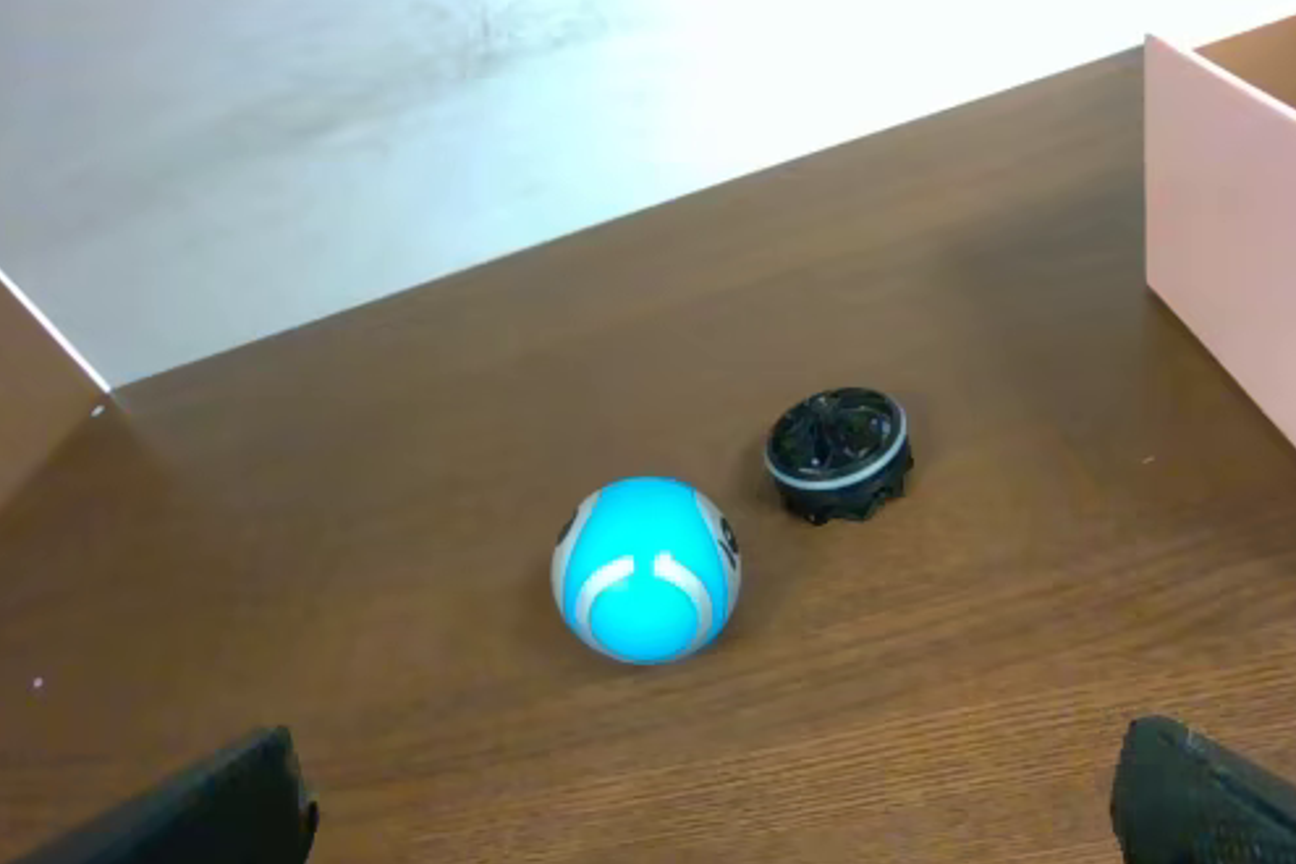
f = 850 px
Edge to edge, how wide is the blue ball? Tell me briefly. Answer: Around 5.7 cm, I'd say.
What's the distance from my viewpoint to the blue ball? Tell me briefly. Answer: Depth: 25.0 cm.
